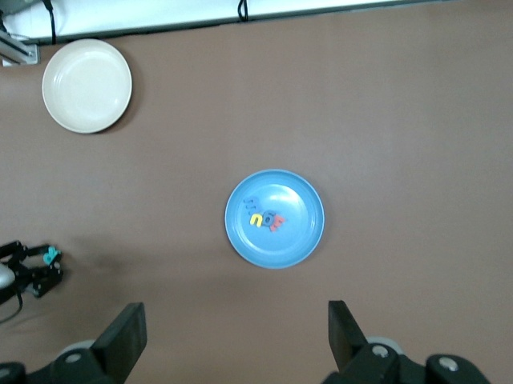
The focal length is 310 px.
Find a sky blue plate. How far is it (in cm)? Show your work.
Position in the image: (275, 212)
Edge pixels: (225, 219), (324, 219)
Size in the image = 324 - 225 = 99 px
True size ~ 19.7 cm
Distance from the camera = focal length * true size / size in the image = 310 * 19.7 / 99 = 61.7 cm
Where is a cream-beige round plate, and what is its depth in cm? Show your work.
Position in the image: (86, 78)
Edge pixels: (54, 119), (120, 53)
Size in the image = sqrt((120 - 54)**2 + (119 - 53)**2) = 93 px
True size ~ 20.0 cm
Distance from the camera = focal length * true size / size in the image = 310 * 20.0 / 93 = 66.7 cm
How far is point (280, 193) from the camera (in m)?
0.638
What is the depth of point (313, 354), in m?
0.632
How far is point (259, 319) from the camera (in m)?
0.641
